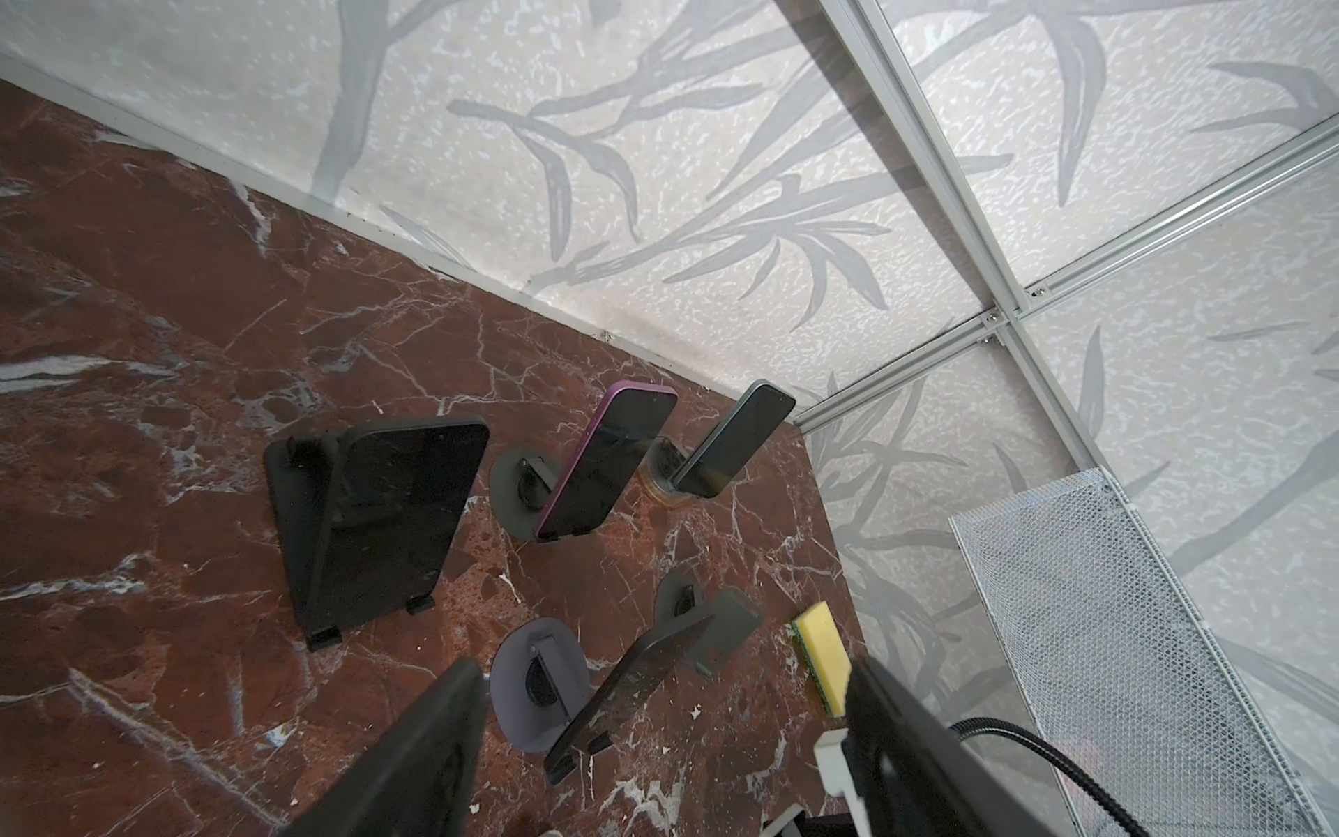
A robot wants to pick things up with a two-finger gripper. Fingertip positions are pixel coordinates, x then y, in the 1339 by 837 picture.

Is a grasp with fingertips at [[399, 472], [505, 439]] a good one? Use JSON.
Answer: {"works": false, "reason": "finger_hits_object"}

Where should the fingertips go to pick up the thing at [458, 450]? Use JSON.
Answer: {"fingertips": [[307, 486], [489, 457]]}

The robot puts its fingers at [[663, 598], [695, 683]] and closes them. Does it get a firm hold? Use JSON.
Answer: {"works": true}

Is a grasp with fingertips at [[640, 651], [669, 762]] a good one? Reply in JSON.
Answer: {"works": false, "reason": "finger_hits_object"}

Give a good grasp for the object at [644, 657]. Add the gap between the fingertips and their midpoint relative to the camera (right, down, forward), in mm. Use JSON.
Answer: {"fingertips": [[645, 596], [676, 688]], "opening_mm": 54, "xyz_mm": [-4, 133, 298]}

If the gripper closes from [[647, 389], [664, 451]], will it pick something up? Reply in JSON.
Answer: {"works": true}

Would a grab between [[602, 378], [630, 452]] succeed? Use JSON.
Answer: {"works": true}

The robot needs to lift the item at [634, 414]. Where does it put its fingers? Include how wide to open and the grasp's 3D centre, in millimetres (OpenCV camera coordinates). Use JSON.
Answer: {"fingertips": [[622, 376], [653, 465]], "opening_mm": 72, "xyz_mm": [-23, 2, 365]}

